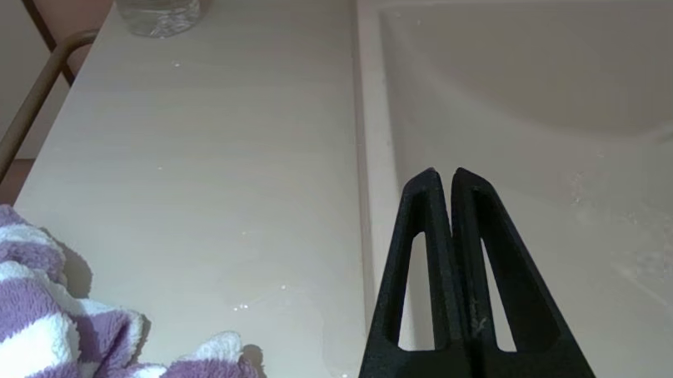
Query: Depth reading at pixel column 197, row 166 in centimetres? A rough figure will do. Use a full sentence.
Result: In this image, the depth of pixel column 197, row 166 is roughly 36 centimetres.
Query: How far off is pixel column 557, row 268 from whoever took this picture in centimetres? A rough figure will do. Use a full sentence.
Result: Seen from the camera, pixel column 557, row 268 lies at a depth of 36 centimetres.
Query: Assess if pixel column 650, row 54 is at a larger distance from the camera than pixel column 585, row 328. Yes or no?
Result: yes
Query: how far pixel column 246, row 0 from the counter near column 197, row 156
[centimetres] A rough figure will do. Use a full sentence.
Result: Measured point to point, pixel column 246, row 0 and the counter near column 197, row 156 are 20 centimetres apart.
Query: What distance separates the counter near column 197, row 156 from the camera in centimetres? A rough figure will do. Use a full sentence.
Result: The camera is separated from the counter near column 197, row 156 by 37 centimetres.
